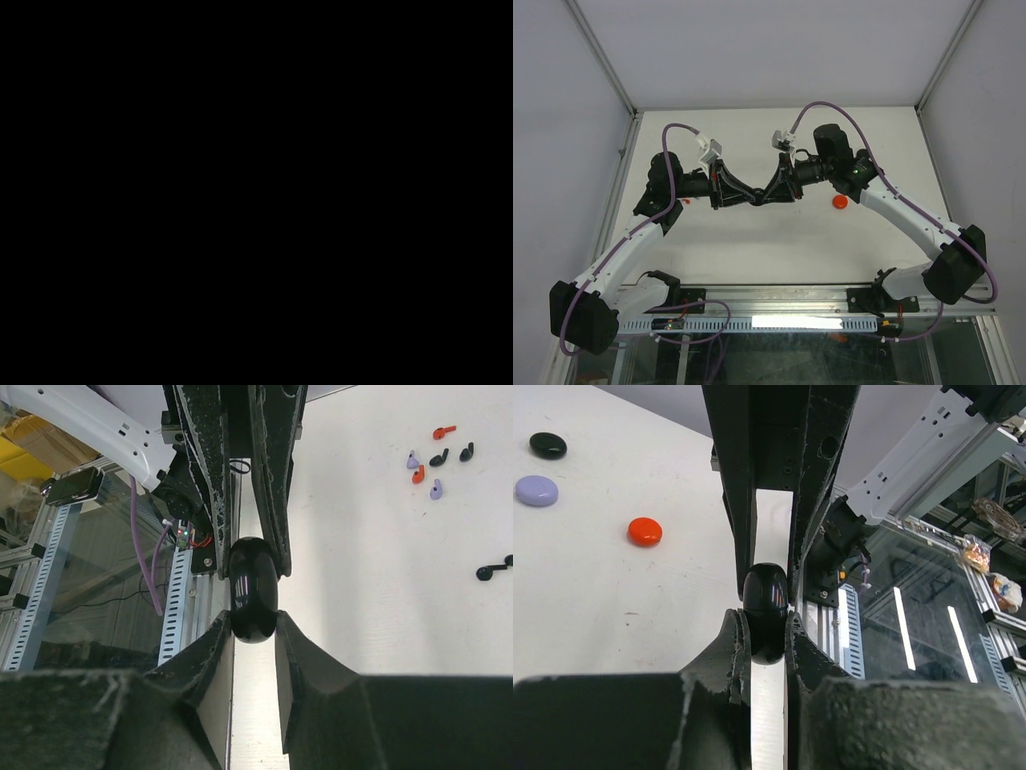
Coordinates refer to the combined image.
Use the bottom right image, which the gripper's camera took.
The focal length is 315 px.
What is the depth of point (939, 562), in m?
0.83
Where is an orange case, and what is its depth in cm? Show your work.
Pixel: (645, 531)
Endpoints: (644, 516), (644, 547)
Size in the image = 547 - 516 = 31 px
Actual size: about 4.9 cm
Depth = focal length * actual size / size in the image = 315 * 4.9 / 31 = 49.8 cm
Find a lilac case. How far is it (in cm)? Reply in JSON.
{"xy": [536, 490], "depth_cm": 43.3}
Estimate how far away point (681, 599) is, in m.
0.45
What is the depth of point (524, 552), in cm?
39.5
